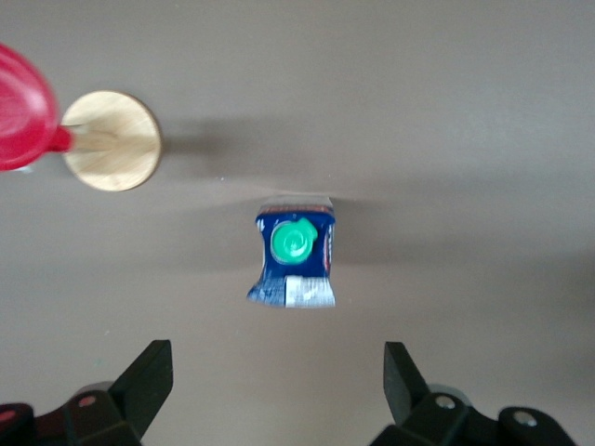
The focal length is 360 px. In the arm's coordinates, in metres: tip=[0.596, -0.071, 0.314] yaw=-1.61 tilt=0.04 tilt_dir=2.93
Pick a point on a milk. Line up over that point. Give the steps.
Milk: pixel (296, 261)
Going straight down, the gripper lands at: (288, 286)
Offset right in the picture ≈ 0.006 m
Offset up in the picture ≈ 0.020 m
Picture right, in the arm's axes = (cos(yaw), sin(yaw)) = (cos(-1.61), sin(-1.61)) = (-0.039, -0.999)
Picture up, in the arm's axes = (-sin(yaw), cos(yaw)) = (0.999, -0.039)
Move = offset right * picture right + offset up * picture up = 0.006 * (-0.039, -0.999) + 0.020 * (0.999, -0.039) = (0.020, -0.007) m
Goal = tip + move = (0.596, -0.071) + (0.020, -0.007) = (0.616, -0.078) m
Distance to move = sqrt(0.020^2 + (-0.007)^2) = 0.021 m
Lined up before moving (within 0.02 m)? 0.021 >= 0.02, so no
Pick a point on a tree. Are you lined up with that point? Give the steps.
Tree: pixel (114, 141)
Going straight down, the gripper lands at: (288, 286)
Offset right in the picture ≈ -0.223 m
Offset up in the picture ≈ 0.135 m
Picture right, in the arm's axes = (cos(yaw), sin(yaw)) = (cos(-1.61), sin(-1.61)) = (-0.039, -0.999)
Picture up, in the arm's axes = (-sin(yaw), cos(yaw)) = (0.999, -0.039)
Move = offset right * picture right + offset up * picture up = -0.223 * (-0.039, -0.999) + 0.135 * (0.999, -0.039) = (0.144, 0.218) m
Goal = tip + move = (0.596, -0.071) + (0.144, 0.218) = (0.740, 0.147) m
Distance to move = sqrt(0.144^2 + 0.218^2) = 0.261 m
Lined up (within 0.02 m)? 0.261 >= 0.02, so no
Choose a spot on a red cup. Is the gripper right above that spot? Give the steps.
Red cup: pixel (19, 106)
Going straight down, the gripper lands at: (288, 286)
Offset right in the picture ≈ -0.139 m
Offset up in the picture ≈ 0.125 m
Picture right, in the arm's axes = (cos(yaw), sin(yaw)) = (cos(-1.61), sin(-1.61)) = (-0.039, -0.999)
Picture up, in the arm's axes = (-sin(yaw), cos(yaw)) = (0.999, -0.039)
Move = offset right * picture right + offset up * picture up = -0.139 * (-0.039, -0.999) + 0.125 * (0.999, -0.039) = (0.130, 0.134) m
Goal = tip + move = (0.596, -0.071) + (0.130, 0.134) = (0.726, 0.063) m
Distance to move = sqrt(0.130^2 + 0.134^2) = 0.187 m
Lined up (within 0.02 m)? 0.187 >= 0.02, so no
